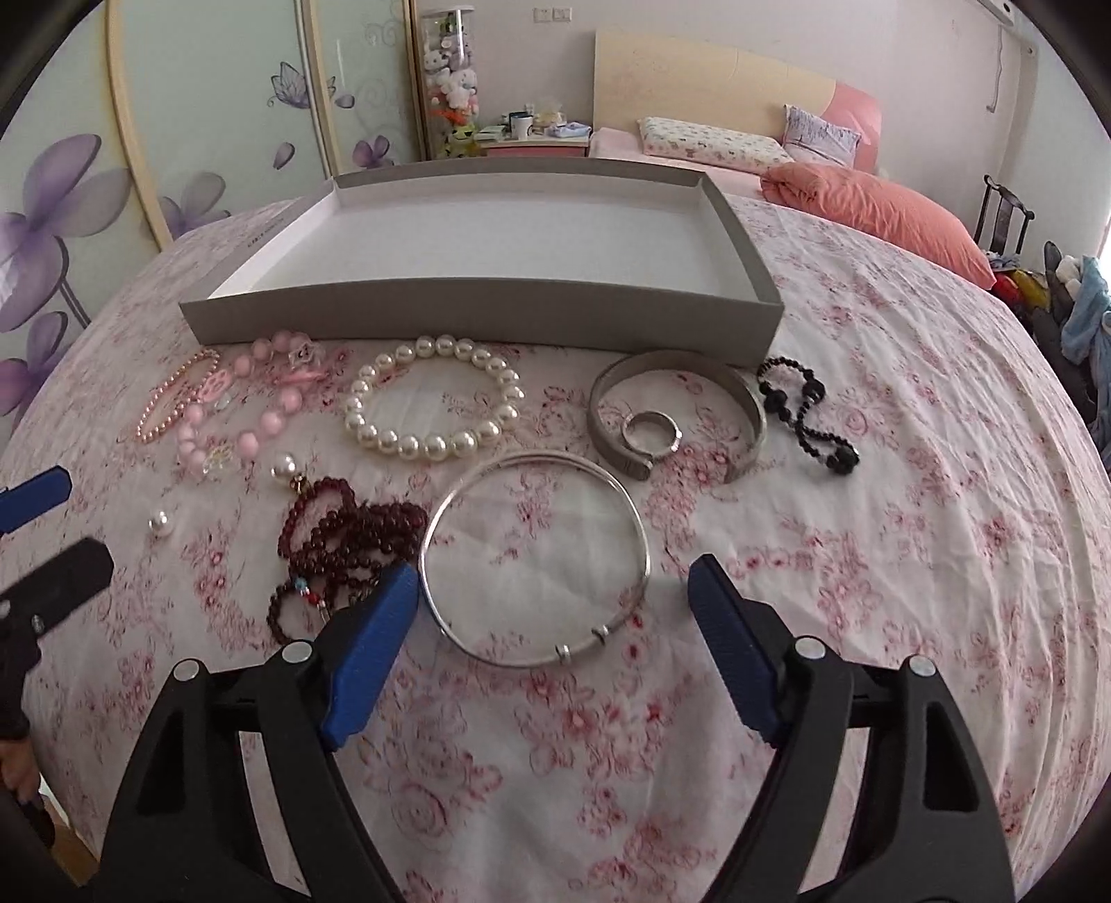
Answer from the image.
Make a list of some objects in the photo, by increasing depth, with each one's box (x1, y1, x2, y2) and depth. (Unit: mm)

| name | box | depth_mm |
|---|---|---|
| dark red bead bracelet | [267, 477, 428, 645] | 122 |
| black bead bracelet | [757, 357, 860, 475] | 135 |
| white pearl bracelet | [344, 335, 525, 462] | 149 |
| pink bead bracelet | [177, 331, 326, 475] | 169 |
| white patterned pillow | [639, 117, 792, 175] | 1298 |
| white patterned pillow | [783, 105, 862, 168] | 1306 |

